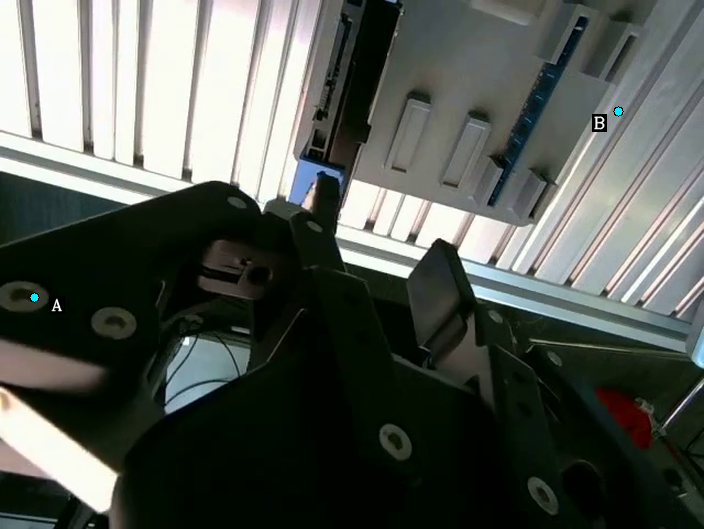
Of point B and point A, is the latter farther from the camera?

Nope.

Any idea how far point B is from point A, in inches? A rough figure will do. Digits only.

15

